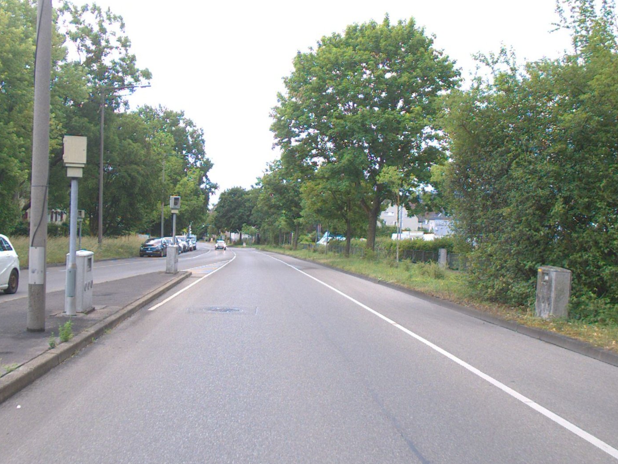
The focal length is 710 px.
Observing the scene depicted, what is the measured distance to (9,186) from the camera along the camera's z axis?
3686cm

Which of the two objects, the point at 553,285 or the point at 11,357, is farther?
the point at 553,285

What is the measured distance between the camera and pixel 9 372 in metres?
7.04

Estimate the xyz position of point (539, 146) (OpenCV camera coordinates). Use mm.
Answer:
(4405, -1559, 13862)

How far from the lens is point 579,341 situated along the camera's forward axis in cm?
1065

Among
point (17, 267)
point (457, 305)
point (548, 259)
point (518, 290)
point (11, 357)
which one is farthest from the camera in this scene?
point (17, 267)

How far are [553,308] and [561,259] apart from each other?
307 centimetres

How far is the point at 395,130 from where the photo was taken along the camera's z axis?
43.3 m

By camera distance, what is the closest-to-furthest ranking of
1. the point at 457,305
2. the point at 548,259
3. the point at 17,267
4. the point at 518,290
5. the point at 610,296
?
the point at 610,296, the point at 518,290, the point at 548,259, the point at 457,305, the point at 17,267

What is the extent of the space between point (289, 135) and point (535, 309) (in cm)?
3272

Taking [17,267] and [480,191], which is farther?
[17,267]

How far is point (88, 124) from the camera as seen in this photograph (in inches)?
1888

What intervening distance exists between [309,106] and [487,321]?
91.0 ft

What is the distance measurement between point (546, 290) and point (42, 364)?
9.36m

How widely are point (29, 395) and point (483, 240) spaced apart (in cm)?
1210

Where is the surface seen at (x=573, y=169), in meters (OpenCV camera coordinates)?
(4.93, -1.11, 13.56)

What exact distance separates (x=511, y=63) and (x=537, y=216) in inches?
116

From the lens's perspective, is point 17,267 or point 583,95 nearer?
point 583,95

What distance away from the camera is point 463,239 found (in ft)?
60.8

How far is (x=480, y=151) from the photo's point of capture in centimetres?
1571

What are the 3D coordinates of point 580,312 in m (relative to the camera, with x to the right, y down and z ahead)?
(4.90, 1.39, 13.12)

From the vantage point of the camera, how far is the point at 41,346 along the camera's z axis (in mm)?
8671

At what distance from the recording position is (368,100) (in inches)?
1536
